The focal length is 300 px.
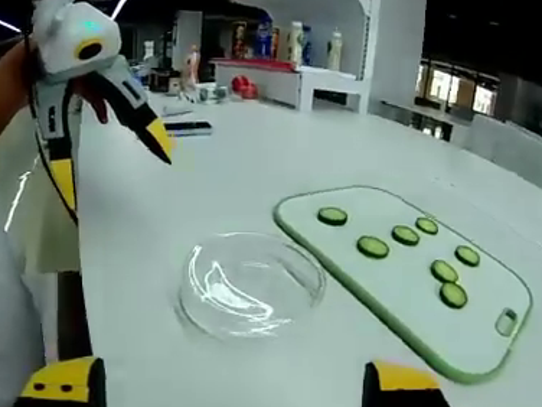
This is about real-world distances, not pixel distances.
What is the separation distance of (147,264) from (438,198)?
1.438 feet

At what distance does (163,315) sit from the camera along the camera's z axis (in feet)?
0.617

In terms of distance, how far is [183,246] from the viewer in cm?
26.3

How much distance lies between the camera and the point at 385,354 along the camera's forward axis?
0.587ft

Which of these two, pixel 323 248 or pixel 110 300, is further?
pixel 323 248

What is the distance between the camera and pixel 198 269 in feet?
0.778

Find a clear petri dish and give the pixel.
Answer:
(251, 283)

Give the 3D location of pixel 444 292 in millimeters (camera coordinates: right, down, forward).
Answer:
(153, 74, 228)

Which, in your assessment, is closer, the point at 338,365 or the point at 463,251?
the point at 338,365

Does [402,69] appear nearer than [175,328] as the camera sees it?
No

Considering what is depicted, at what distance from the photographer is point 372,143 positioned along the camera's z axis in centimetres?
72.7

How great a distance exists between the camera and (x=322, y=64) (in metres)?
1.266

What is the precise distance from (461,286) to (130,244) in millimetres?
313

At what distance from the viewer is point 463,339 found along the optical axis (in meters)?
0.185

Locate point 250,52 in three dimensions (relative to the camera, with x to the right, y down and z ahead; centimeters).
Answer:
(-8.3, -72.4, 134.3)

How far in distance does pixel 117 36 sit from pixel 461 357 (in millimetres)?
372

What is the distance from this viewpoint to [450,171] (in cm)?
62.2

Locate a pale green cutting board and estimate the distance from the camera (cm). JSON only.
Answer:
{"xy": [473, 348], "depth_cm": 17.7}

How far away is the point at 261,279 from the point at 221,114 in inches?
26.89
